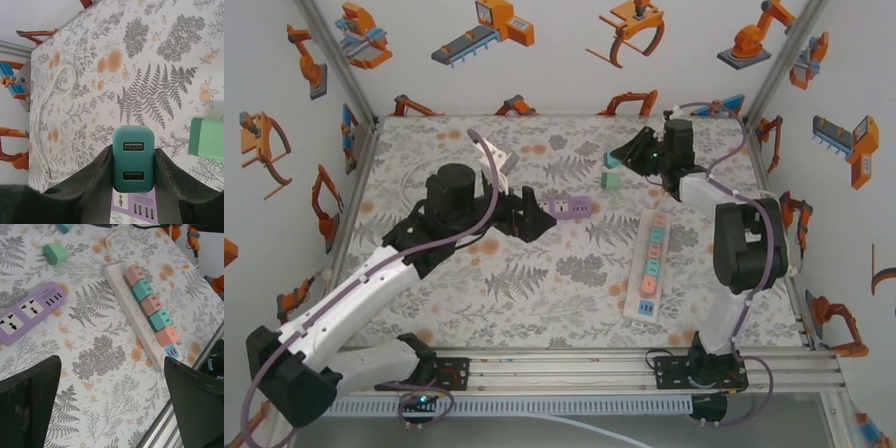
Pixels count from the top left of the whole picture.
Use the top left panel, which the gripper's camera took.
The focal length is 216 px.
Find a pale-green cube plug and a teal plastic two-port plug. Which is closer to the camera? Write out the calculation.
Pale-green cube plug: pixel (215, 139), depth ≈ 21.2 cm
Teal plastic two-port plug: pixel (133, 168), depth ≈ 13.0 cm
Depths: 13.0 < 21.2
Closer: teal plastic two-port plug
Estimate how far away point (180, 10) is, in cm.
27.9
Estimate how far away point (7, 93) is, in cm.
75.9
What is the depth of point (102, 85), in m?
0.408
